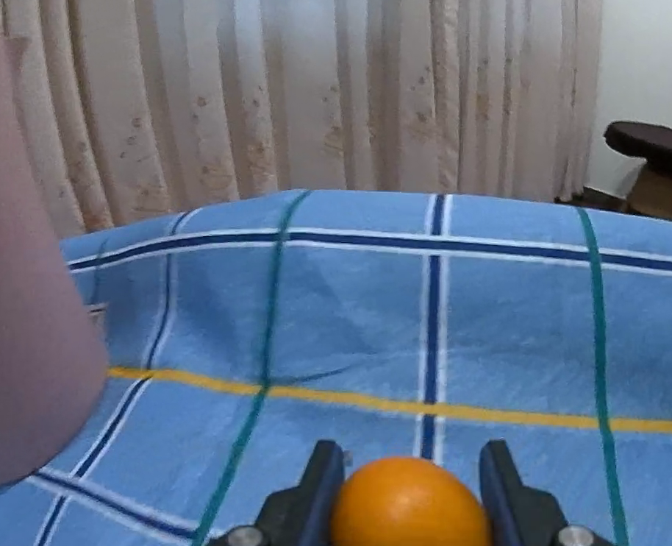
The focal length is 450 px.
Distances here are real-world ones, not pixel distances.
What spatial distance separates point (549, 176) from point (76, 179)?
1.881 metres

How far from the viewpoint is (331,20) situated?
3.030ft

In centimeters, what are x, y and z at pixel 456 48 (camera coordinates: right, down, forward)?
(32.4, -68.0, 118.8)

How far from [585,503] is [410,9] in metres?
1.180

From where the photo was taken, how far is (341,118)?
3.506ft

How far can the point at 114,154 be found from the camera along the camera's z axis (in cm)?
73.9

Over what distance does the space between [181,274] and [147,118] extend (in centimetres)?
62.3

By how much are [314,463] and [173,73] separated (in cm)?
85.8

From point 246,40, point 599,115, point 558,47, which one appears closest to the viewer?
point 246,40

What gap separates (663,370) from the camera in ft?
0.526

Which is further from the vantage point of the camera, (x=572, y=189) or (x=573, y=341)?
(x=572, y=189)

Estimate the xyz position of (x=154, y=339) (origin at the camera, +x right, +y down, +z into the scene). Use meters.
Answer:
(-0.105, 0.035, 0.243)

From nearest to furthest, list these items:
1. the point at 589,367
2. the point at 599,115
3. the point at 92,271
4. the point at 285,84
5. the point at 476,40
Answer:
the point at 589,367, the point at 92,271, the point at 285,84, the point at 476,40, the point at 599,115

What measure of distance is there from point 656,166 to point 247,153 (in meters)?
1.582

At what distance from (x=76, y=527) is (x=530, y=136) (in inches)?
76.23

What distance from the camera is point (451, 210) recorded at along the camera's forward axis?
0.735 feet

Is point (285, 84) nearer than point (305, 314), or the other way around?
point (305, 314)

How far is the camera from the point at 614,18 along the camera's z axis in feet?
5.567

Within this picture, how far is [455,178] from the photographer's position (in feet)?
4.535

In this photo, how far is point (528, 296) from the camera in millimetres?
188

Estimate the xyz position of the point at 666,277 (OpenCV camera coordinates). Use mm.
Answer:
(155, -3, 172)

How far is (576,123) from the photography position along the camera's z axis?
1876 millimetres

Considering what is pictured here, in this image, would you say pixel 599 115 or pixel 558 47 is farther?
pixel 599 115
